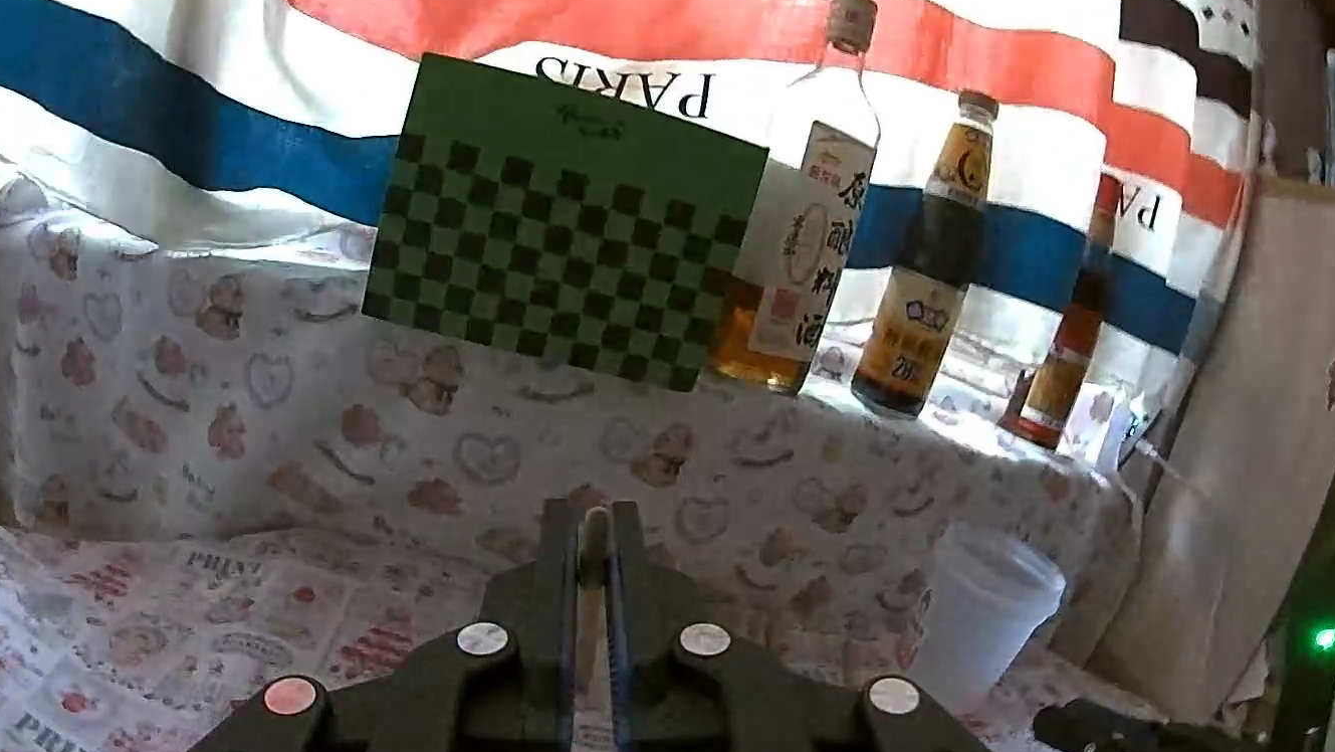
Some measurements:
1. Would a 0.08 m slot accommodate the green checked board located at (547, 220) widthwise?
no
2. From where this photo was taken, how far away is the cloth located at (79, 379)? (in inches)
12.0
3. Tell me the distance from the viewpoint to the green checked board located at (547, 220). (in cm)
28.5
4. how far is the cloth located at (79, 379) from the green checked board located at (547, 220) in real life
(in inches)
12.7
